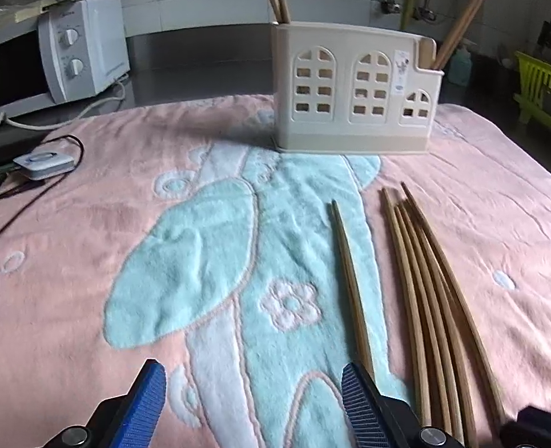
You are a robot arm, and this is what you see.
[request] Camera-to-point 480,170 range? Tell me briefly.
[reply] That's 0.391 metres.
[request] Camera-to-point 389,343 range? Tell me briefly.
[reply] That's 0.191 metres.
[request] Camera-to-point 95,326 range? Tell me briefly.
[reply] That's 0.192 metres.
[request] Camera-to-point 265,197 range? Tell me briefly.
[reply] That's 0.311 metres.
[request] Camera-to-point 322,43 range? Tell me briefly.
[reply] That's 0.321 metres.
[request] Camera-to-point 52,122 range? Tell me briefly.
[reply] That's 0.618 metres.
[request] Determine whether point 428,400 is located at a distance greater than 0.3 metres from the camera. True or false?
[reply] False
